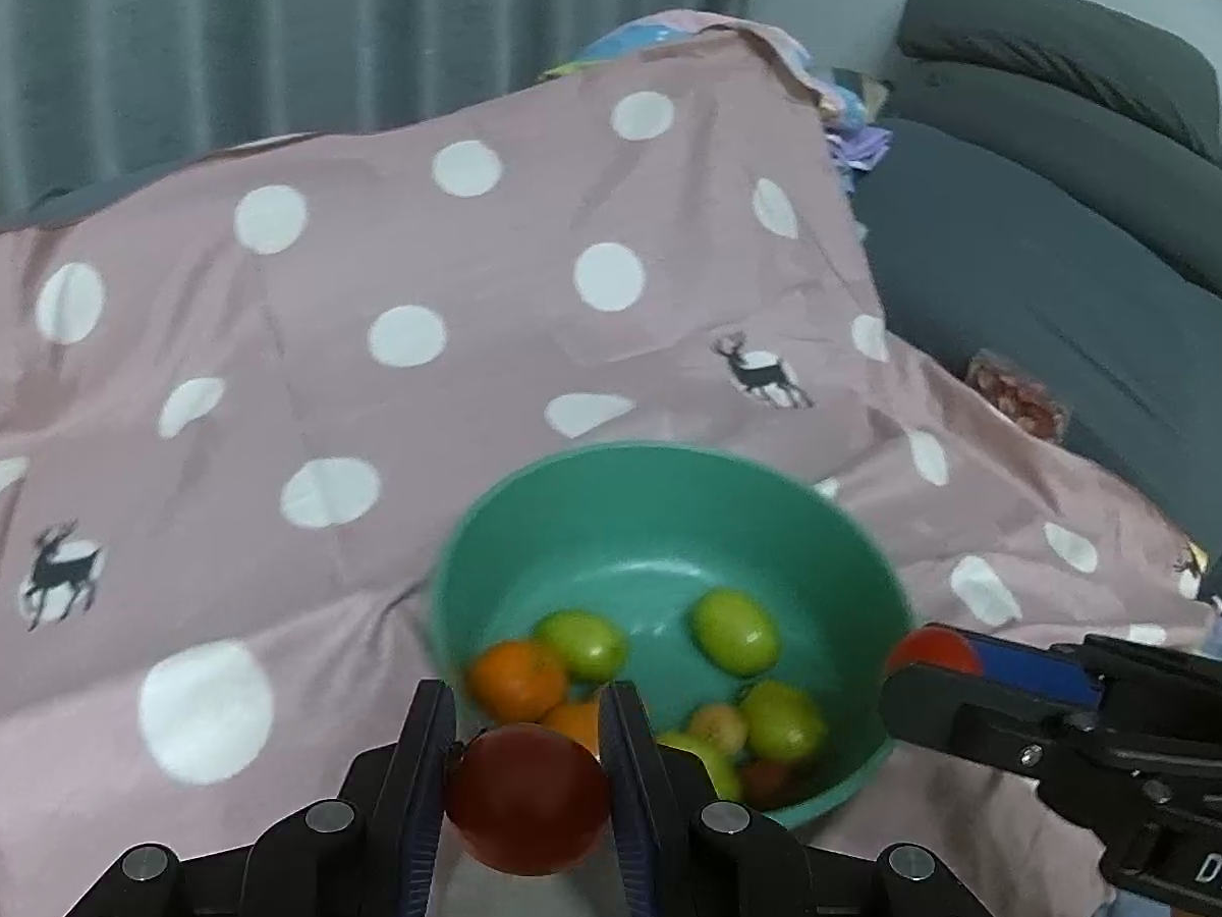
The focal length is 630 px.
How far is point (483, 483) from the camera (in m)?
0.411
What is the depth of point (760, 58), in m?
0.509
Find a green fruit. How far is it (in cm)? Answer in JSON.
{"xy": [735, 633], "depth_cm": 28.9}
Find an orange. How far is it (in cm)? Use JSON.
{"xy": [514, 679], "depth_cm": 25.7}
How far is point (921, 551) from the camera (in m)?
0.395
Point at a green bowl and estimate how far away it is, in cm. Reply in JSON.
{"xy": [622, 532], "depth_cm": 33.6}
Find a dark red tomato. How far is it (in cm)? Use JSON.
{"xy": [525, 794], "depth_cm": 9.5}
